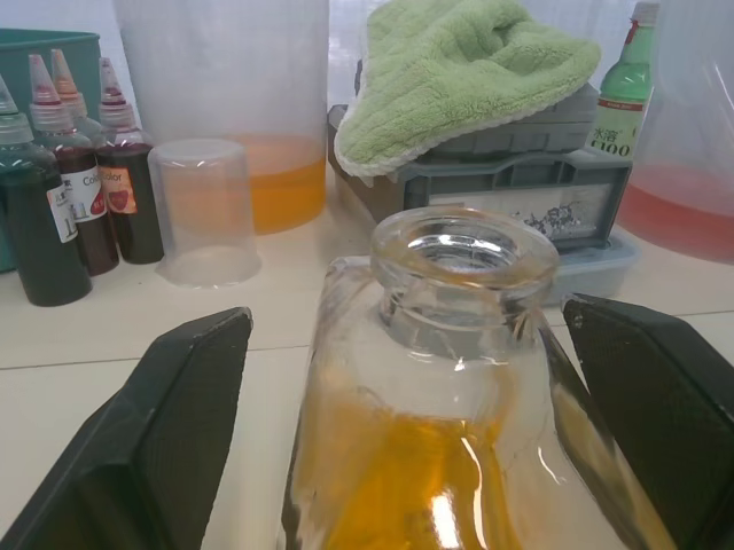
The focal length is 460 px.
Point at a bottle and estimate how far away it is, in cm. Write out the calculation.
Pixel: (126, 146)
Edge pixels: (116, 78), (136, 262)
Apparent span = √((136 - 116)² + (262 - 78)²) = 185 px
Actual span ≈ 12.5 cm
Depth = focal length · actual span / apparent span = 460 · 12.5 / 185 = 31.1 cm
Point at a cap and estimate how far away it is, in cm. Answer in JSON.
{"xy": [49, 114], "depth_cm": 27.9}
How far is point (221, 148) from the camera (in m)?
0.293
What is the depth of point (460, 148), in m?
0.267
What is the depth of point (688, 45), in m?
0.333
